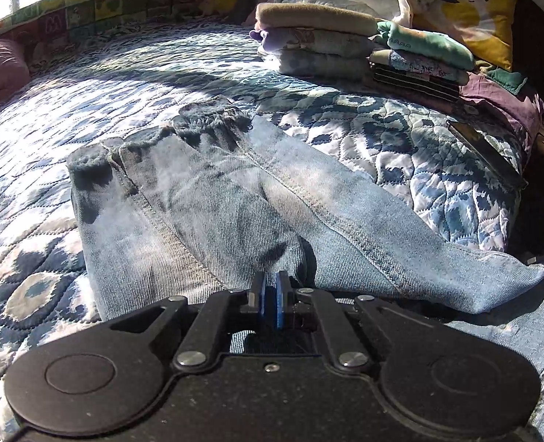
> Locate a quilt and estimate the distance from the camera (cm).
(88, 100), 38.5 centimeters
> Depth to pixel (213, 175), please.
The distance between the lens and pixel (213, 175) is 20.3 centimeters.
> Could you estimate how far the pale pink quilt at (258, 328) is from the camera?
This photo doesn't show any pale pink quilt.
> In this photo, does the jeans at (235, 206) lie less than 8.8 centimeters from the point the shot was taken from?
Nope
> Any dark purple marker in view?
Nope
